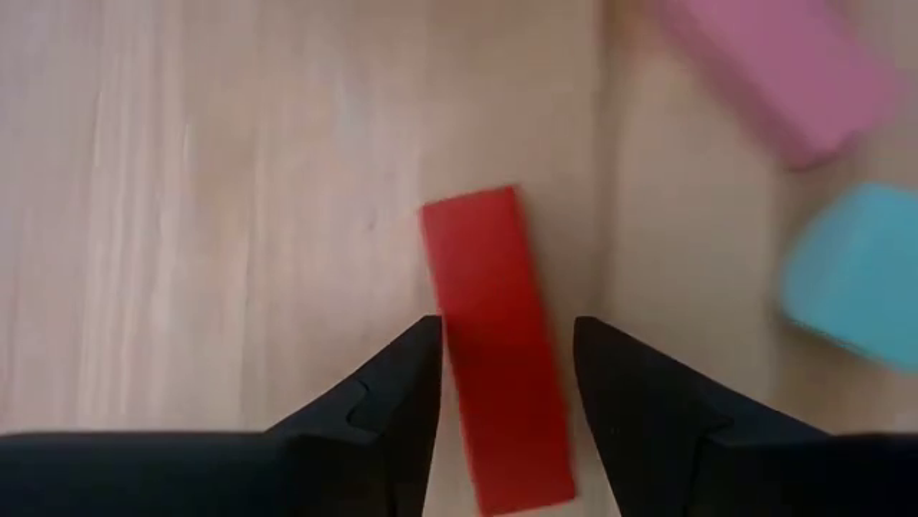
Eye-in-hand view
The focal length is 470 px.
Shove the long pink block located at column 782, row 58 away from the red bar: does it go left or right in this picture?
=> Right.
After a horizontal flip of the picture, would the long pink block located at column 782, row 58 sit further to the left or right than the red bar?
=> Left.
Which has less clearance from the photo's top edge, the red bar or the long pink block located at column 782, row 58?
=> The long pink block.
